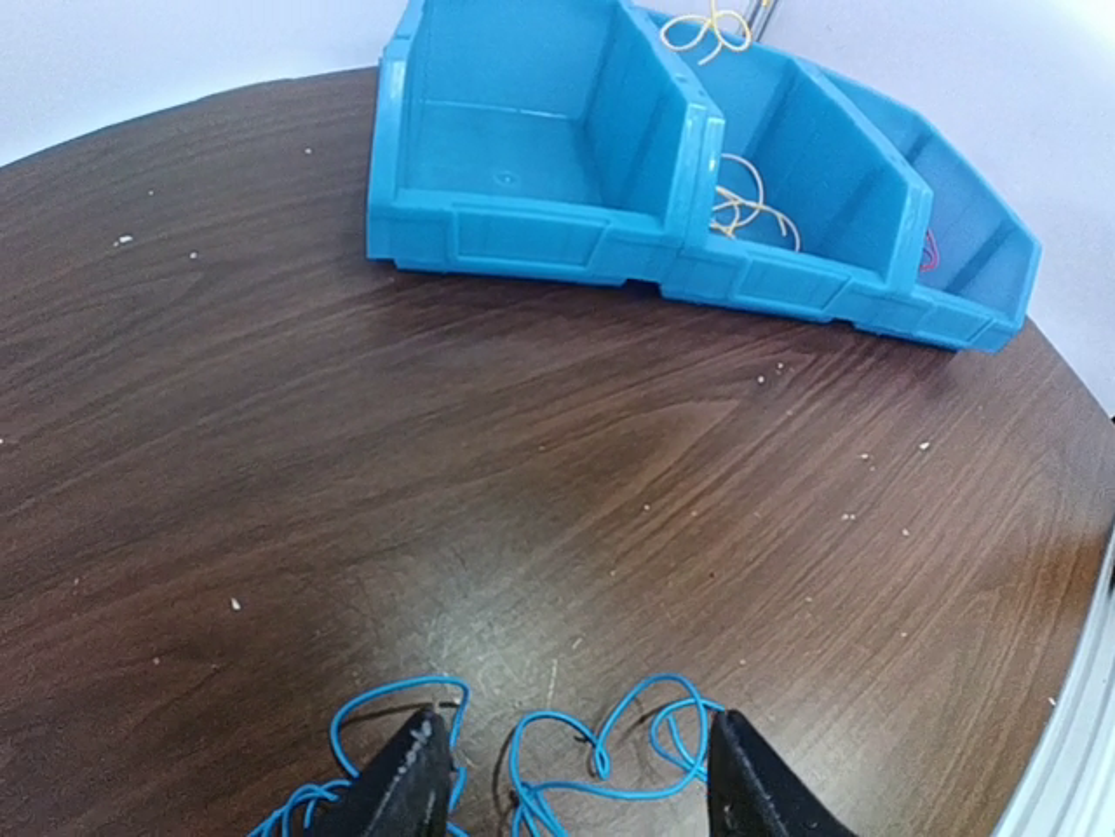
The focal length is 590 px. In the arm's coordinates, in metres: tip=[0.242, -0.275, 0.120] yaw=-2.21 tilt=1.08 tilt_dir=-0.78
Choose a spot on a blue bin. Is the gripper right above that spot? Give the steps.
Blue bin: at (547, 140)
Spot straight below the gripper: (500, 773)
Offset right in the image ≈ -0.001 m
Offset up in the image ≈ 0.403 m
Image right, in the arm's axes = (cos(yaw), sin(yaw)) = (cos(-2.21), sin(-2.21)) = (-0.597, -0.803)
Image up, in the arm's axes = (-sin(yaw), cos(yaw)) = (0.803, -0.597)
Move = offset right × image right + offset up × image up = -0.001 × (-0.597, -0.803) + 0.403 × (0.803, -0.597) = (0.324, -0.240) m
New position = tip + move = (0.242, -0.275) + (0.324, -0.240) = (0.566, -0.515) m
Distance to move = √(0.324² + (-0.240)²) = 0.403 m
Lined up (within 0.02 m)? 0.403 ≥ 0.02, so no
